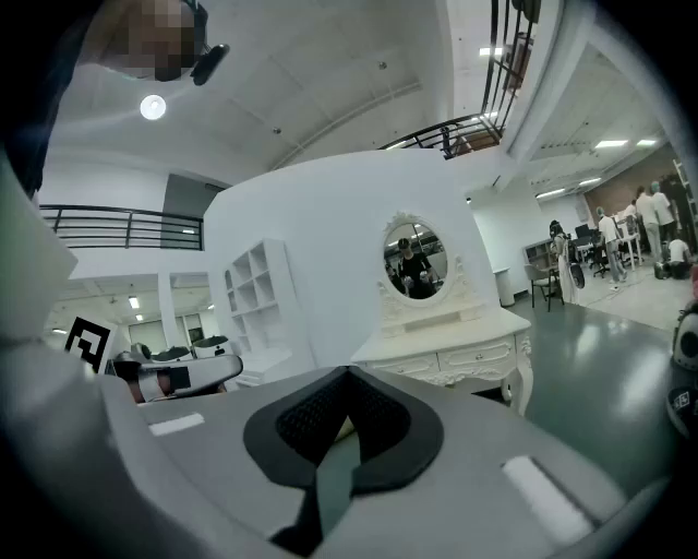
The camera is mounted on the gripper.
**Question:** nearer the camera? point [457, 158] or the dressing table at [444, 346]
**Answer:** The dressing table at [444, 346]

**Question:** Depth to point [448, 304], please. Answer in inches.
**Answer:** Approximately 40.3 in

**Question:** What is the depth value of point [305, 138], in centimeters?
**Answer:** Approximately 366.1 cm

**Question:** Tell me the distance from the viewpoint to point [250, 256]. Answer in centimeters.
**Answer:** Approximately 150.4 cm

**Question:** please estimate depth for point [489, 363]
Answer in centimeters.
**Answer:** Approximately 60.7 cm

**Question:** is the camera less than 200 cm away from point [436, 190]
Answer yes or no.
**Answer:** Yes

